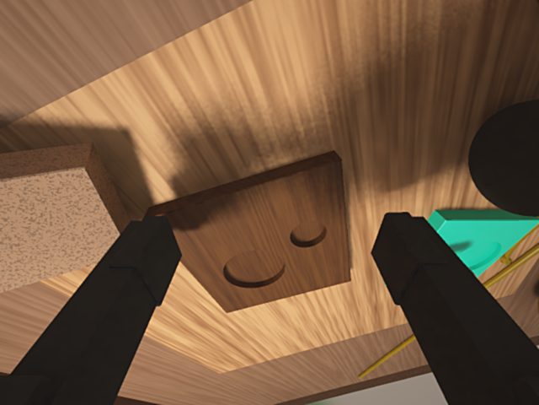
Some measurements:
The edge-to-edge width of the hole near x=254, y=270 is 4.2 cm.
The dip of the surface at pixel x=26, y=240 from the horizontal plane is 20°.
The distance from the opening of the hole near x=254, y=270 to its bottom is 0.5 cm.
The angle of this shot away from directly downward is 38°.
